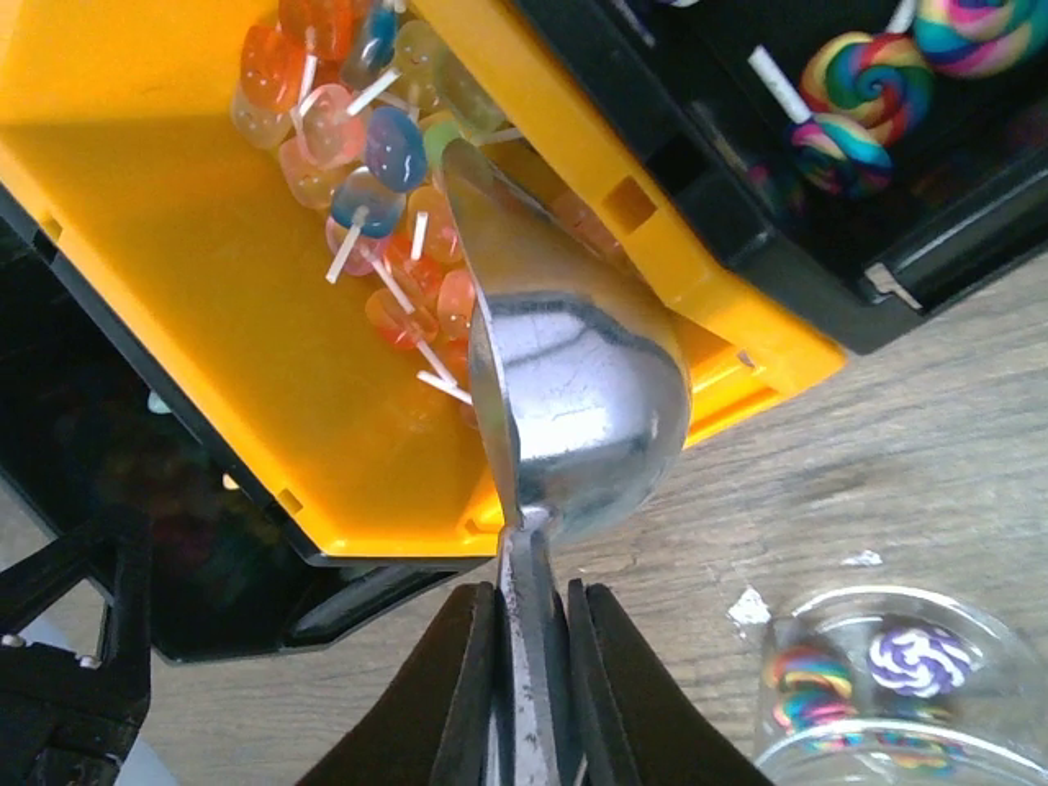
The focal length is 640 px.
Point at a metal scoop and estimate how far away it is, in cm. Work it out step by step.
Pixel: (577, 364)
Endpoints: (490, 464), (678, 450)
Apparent size = √((678 - 490)² + (464 - 450)²) = 189 px
Physical size ≈ 3.2 cm
Distance = focal length · physical size / apparent size = 640 · 3.2 / 189 = 10.8 cm
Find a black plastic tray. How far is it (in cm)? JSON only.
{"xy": [962, 213], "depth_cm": 10.8}
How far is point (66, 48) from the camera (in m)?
0.146
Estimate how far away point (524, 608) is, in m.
0.082
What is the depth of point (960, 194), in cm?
11.0
